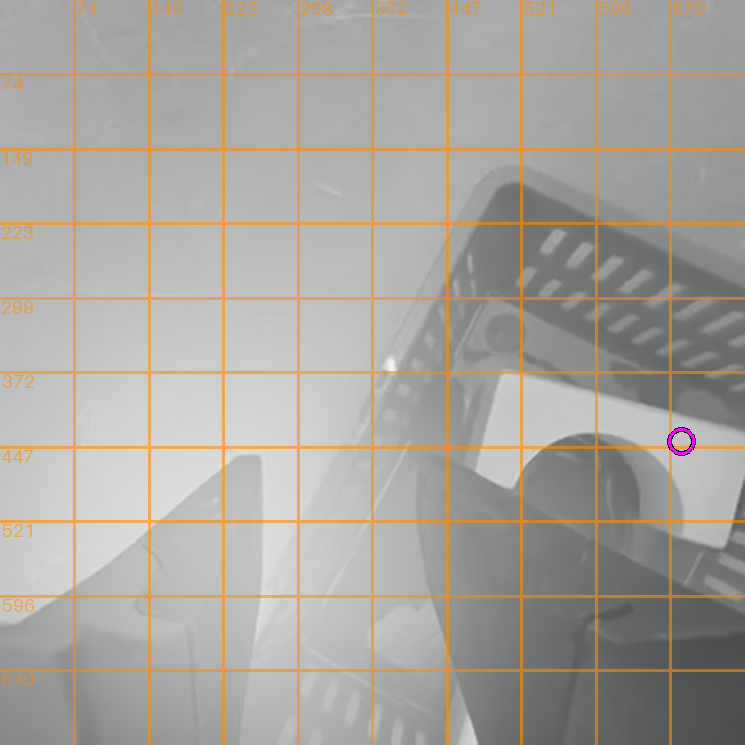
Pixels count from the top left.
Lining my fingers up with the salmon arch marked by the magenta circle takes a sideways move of 8 cm right.
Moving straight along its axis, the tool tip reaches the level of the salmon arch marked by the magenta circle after 5 cm.
